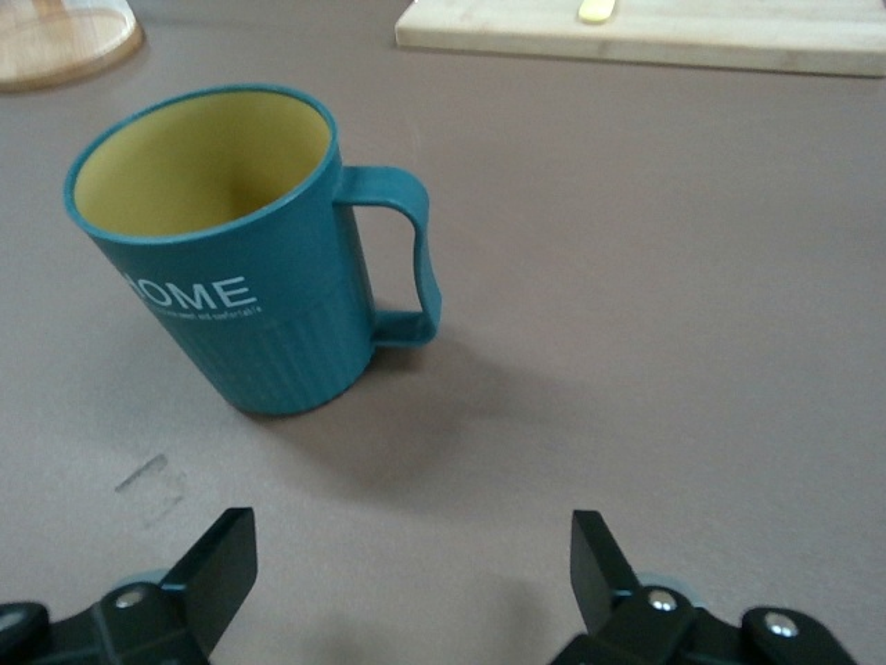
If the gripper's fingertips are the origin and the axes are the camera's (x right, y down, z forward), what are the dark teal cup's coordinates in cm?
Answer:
[-8.1, -11.8, 4.7]
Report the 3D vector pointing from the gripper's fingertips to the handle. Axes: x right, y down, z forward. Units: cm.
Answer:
[-0.7, -10.9, 0.2]
